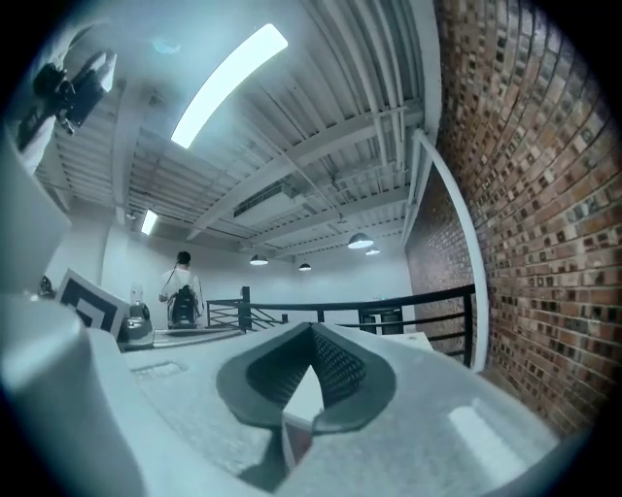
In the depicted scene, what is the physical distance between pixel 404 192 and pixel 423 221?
751mm

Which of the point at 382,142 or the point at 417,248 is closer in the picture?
the point at 382,142

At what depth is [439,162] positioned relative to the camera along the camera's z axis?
3.030 feet

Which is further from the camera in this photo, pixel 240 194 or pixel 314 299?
pixel 314 299

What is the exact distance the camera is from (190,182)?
6.533 ft

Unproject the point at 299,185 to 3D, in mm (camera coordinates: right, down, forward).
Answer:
(-254, -1183, 2525)

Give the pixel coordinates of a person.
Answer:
(179, 286)

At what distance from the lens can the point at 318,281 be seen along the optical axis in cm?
657.4

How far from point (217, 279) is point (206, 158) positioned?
3725mm

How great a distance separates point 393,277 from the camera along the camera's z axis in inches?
210.97

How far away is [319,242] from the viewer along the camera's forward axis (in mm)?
5499

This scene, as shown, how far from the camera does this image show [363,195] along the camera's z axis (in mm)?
3053

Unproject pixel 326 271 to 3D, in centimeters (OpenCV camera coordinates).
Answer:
(54.5, 90.9, 652.3)

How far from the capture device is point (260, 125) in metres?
1.378

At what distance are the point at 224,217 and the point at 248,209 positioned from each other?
1232mm

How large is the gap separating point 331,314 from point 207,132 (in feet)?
22.647

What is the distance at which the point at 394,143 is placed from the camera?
1.647 metres

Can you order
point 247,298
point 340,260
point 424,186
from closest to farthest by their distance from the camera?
point 424,186 < point 247,298 < point 340,260
